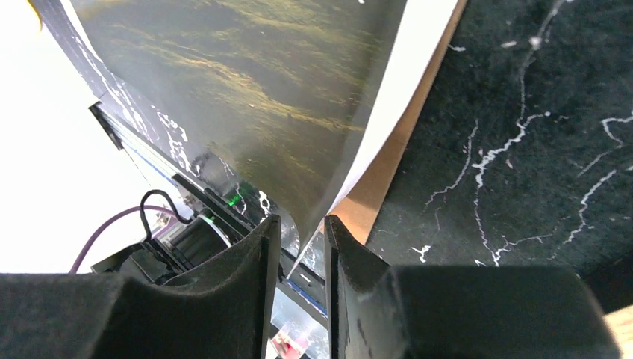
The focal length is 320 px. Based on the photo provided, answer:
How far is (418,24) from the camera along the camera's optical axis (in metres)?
0.09

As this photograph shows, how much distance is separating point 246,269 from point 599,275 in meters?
0.11

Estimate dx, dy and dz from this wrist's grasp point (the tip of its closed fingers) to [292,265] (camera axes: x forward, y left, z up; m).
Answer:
(0.181, 0.017, -0.066)

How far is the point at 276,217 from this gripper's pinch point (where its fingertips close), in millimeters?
12

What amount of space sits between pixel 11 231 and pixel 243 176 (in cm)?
50.9

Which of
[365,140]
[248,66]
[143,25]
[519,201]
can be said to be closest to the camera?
[519,201]

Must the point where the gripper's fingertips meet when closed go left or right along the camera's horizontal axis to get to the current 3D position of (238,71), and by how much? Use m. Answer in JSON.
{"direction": "left", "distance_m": 0.031}

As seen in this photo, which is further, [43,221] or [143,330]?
[43,221]

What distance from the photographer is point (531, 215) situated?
0.337ft

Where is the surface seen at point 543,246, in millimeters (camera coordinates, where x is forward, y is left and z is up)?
(107, -76, -21)

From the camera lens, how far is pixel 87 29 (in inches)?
10.54

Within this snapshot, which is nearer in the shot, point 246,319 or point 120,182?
point 246,319

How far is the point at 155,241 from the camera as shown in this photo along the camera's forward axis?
377 millimetres

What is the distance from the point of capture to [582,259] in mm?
100

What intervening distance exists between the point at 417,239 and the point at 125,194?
651 millimetres

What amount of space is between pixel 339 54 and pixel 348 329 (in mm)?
85

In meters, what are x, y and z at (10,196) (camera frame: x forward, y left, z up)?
(0.488, 0.467, -0.020)

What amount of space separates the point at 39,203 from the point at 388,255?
602 mm

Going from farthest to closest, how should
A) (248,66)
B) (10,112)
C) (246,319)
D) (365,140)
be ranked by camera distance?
(10,112) → (248,66) → (365,140) → (246,319)

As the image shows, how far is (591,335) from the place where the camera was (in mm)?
29

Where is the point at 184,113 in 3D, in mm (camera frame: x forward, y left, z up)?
(249, 102, 54)

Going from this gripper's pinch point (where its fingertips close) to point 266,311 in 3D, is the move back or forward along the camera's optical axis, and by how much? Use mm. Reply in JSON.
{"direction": "back", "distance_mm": 36}

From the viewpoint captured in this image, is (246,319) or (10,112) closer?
(246,319)

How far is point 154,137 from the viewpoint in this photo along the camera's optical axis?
0.38 metres

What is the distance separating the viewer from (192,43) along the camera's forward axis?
17.0cm

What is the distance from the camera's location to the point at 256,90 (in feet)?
0.52

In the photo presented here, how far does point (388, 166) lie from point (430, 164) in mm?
17
